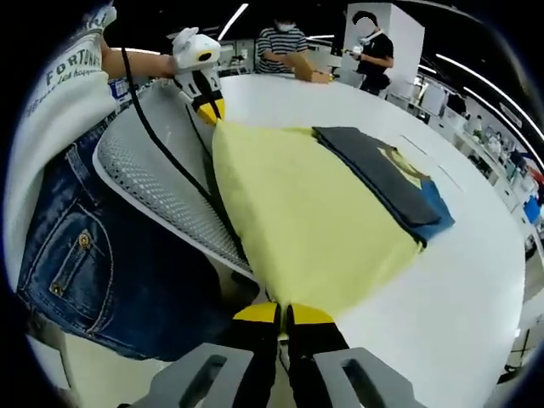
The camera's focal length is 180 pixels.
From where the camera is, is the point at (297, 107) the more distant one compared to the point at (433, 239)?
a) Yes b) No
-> a
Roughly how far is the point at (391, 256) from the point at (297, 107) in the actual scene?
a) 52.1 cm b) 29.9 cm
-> a
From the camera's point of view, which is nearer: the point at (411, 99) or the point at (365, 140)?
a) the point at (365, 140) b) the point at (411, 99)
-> a
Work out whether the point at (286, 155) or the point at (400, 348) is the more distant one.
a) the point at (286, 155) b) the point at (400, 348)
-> a
